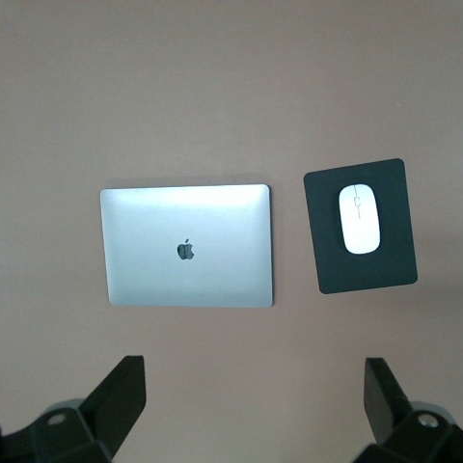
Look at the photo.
### I'm wondering whether the mouse located at (357, 200) is less wide than 4 cm. Yes or no?
No.

### Whats the length of the mouse located at (357, 200)
Use cm.
About 11.2 cm.

### 9 cm: is the laptop located at (188, 246) wider than that? Yes or no?
Yes.

### Let me know the length of the laptop located at (188, 246). Use cm.
About 30.4 cm.

